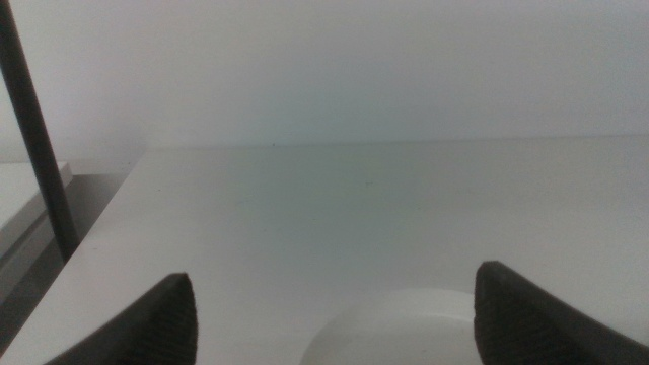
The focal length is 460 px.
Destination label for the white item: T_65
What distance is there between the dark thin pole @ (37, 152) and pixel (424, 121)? Approx. 464mm
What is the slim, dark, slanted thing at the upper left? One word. Pole
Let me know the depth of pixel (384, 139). Approx. 656mm
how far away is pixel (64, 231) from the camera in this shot Approx. 441mm
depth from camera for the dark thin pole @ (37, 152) Approx. 420mm
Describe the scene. A pale, mostly bare surface stretches back to a plain light wall. Two dark gripper fingers reach in from the bottom, with a white rounded object partly visible between them. A dark slanted pole stands at the left, near a pale ledge.
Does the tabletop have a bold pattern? No, it looks plain and pale, with only a few tiny dark specks.
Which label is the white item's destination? The white item's destination label is T_65.
